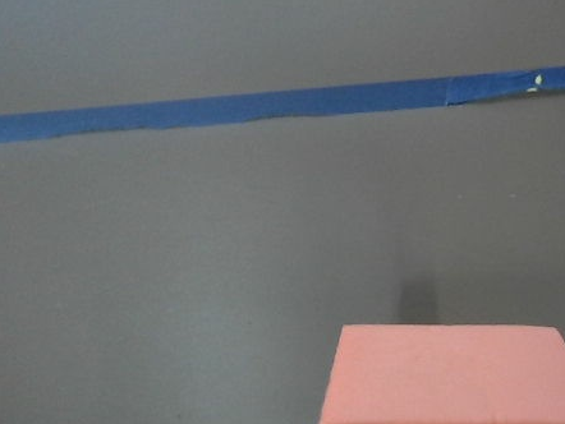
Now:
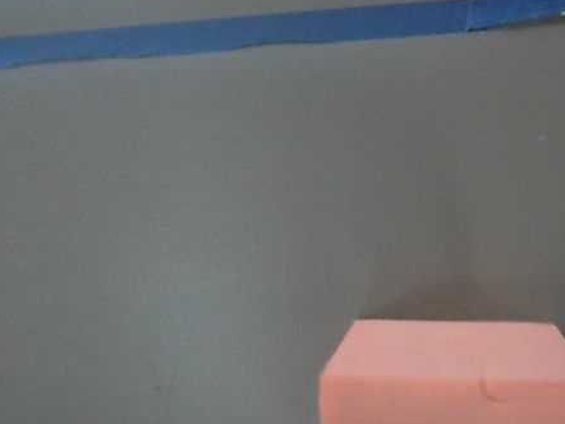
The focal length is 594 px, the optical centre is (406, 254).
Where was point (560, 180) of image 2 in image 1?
[530, 232]
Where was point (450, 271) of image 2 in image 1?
[435, 312]
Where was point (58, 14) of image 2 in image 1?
[95, 92]
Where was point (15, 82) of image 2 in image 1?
[58, 150]
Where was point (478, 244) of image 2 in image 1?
[459, 288]
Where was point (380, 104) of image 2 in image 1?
[372, 167]
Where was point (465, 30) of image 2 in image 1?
[445, 104]
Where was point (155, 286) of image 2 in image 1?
[177, 326]
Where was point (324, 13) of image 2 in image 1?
[323, 90]
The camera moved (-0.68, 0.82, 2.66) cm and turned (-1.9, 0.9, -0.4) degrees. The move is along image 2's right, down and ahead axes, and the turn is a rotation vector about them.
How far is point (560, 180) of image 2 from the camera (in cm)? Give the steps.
Same point in image 1: (530, 232)
Lens distortion: small
Without the rotation = (530, 232) rotated by (1.9, -0.9, 0.4) degrees = (521, 213)
Parallax in x = 521 - 560 = -39 px
Pixels from centre = 521 - 406 = 115 px
Depth = (focal length * move right - pixels from centre * move ahead) / parallax = (594 * (-0.68) - 115 * 2.66) / (-39) = (-403.92 - 305.9) / (-39) = -709.82 / (-39) = 18.2 cm
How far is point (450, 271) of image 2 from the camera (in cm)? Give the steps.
Same point in image 1: (435, 312)
Lens distortion: small
Without the rotation = (435, 312) rotated by (1.9, -0.9, 0.4) degrees = (425, 292)
Parallax in x = 425 - 450 = -25 px
Pixels from centre = 425 - 406 = 19 px
Depth = (focal length * move right - pixels from centre * move ahead) / parallax = (594 * (-0.68) - 19 * 2.66) / (-25) = (-403.92 - 50.54) / (-25) = -454.46 / (-25) = 18.2 cm
